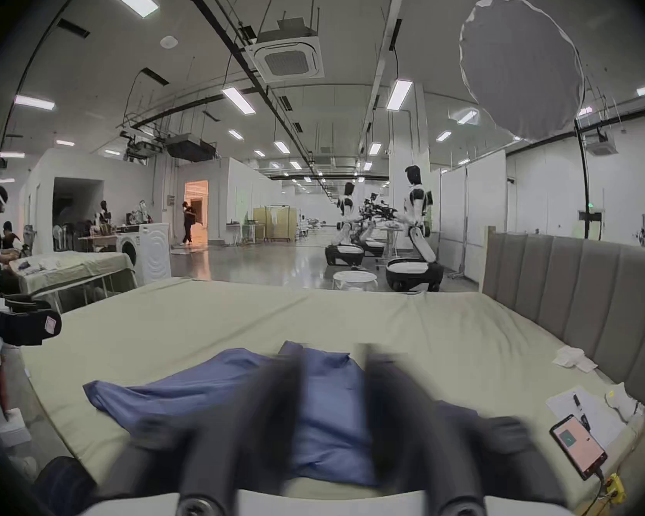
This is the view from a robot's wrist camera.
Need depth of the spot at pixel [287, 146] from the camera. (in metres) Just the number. 7.495
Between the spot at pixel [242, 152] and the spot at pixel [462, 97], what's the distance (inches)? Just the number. 339.3
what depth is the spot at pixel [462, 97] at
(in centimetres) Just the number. 482.2
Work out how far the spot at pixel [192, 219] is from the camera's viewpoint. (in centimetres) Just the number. 716.9
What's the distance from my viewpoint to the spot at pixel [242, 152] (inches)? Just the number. 326.0
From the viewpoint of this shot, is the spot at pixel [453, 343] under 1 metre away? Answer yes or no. Yes
